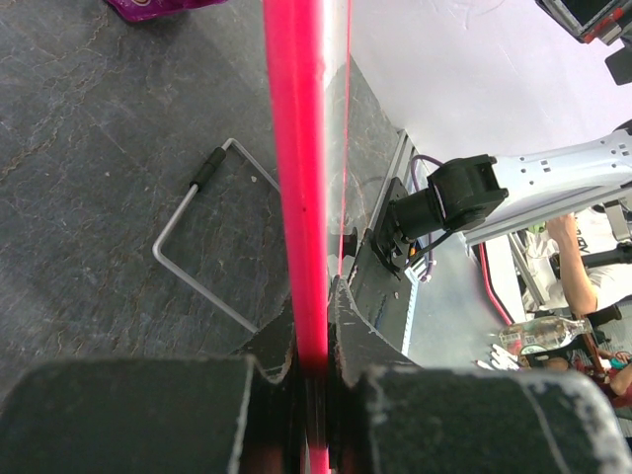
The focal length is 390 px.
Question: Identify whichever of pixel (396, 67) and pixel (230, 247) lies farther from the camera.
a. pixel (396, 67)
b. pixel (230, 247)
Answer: a

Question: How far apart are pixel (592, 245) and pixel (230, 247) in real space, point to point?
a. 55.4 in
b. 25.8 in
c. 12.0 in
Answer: a

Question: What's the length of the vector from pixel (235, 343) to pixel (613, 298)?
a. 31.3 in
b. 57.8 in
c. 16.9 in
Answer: b

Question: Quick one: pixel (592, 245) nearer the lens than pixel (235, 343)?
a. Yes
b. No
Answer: b

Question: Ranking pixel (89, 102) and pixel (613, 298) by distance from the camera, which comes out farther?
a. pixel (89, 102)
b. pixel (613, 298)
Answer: b

